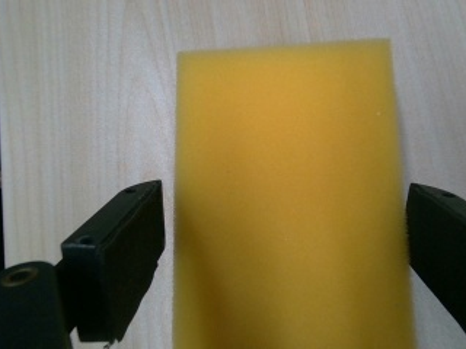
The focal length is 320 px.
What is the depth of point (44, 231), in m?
0.136
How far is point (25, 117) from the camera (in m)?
0.146
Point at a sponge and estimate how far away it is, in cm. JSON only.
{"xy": [291, 258], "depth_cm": 9.0}
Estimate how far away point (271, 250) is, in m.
0.091
